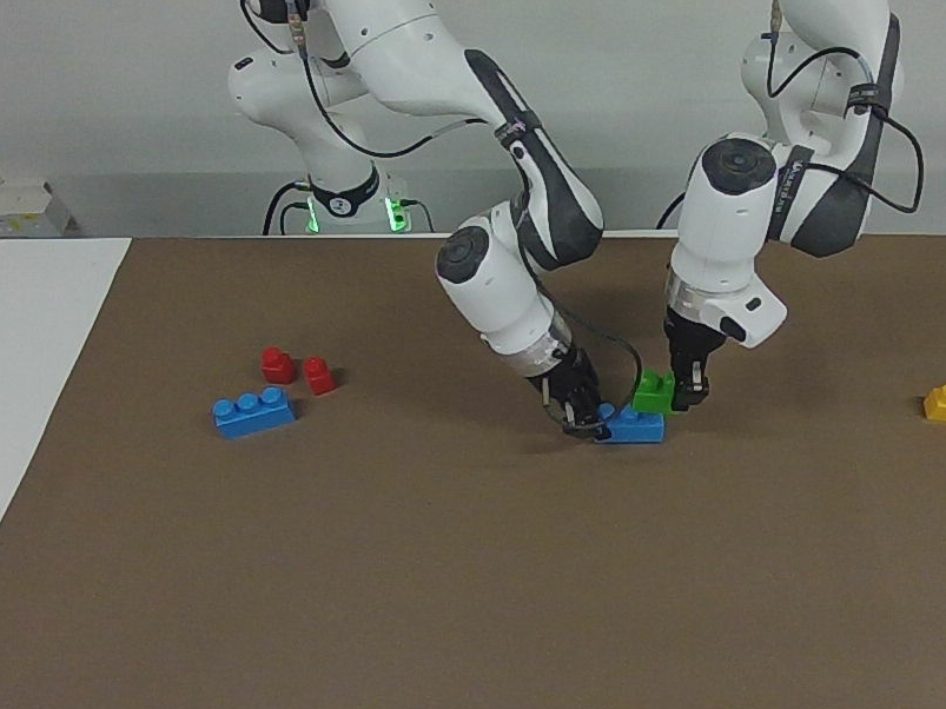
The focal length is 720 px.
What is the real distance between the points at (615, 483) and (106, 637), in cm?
63.6
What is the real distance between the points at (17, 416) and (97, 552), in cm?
27.3
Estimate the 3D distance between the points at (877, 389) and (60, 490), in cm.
113.5
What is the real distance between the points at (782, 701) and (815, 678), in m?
0.049
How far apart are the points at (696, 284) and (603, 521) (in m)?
0.359
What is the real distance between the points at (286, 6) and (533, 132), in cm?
30.0
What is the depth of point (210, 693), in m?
0.812
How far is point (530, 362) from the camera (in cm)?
84.4
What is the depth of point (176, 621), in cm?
85.7
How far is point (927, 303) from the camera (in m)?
1.167
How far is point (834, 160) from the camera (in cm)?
73.1
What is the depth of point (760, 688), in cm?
82.6
